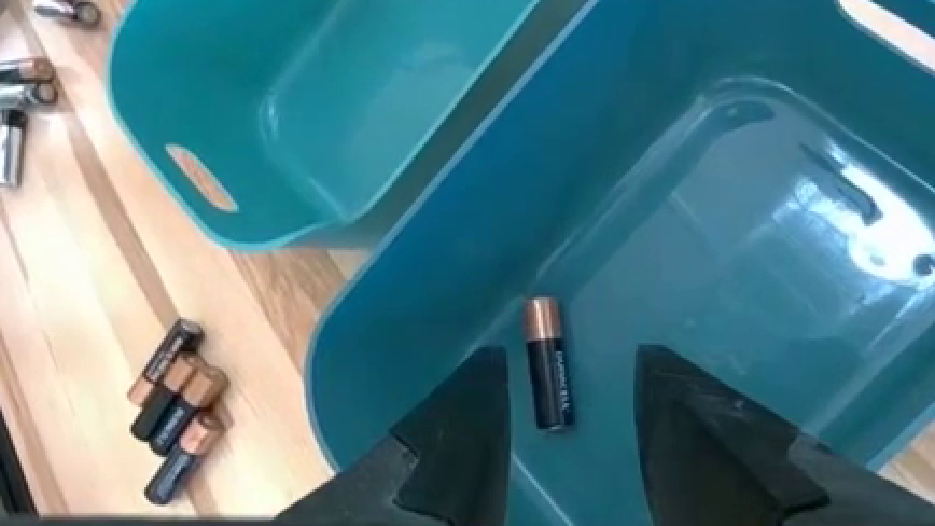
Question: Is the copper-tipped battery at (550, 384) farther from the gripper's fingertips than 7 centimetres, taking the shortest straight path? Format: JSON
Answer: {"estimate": true}

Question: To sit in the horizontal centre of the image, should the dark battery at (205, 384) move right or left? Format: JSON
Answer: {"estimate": "right"}

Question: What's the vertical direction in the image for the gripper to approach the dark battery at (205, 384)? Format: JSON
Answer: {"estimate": "down"}

